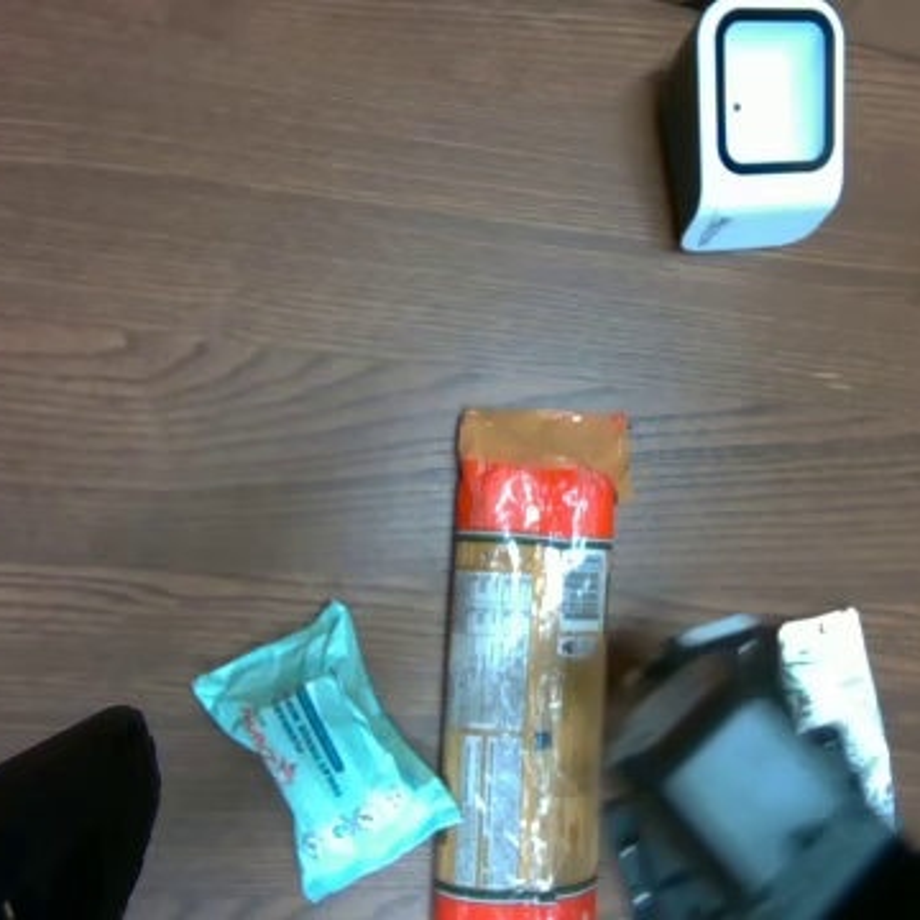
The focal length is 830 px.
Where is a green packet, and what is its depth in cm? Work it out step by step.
Location: (290, 701)
Endpoints: (266, 644), (388, 863)
Span in the image = √((388 - 266)² + (863 - 644)²) = 251 px
True span ≈ 12.7 cm
Depth = focal length · true span / span in the image = 830 · 12.7 / 251 = 42.0 cm
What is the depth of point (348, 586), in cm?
45.1
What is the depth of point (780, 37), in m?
0.452
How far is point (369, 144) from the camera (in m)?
0.481
